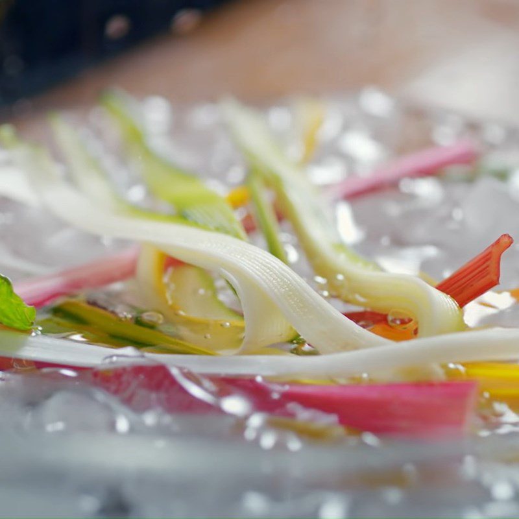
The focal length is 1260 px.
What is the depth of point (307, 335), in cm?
22.9
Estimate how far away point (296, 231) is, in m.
0.28
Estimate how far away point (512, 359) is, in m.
0.23
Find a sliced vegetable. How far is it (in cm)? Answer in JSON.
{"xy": [320, 398], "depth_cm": 21.8}
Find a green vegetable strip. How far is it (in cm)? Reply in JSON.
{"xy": [217, 255], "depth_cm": 24.5}
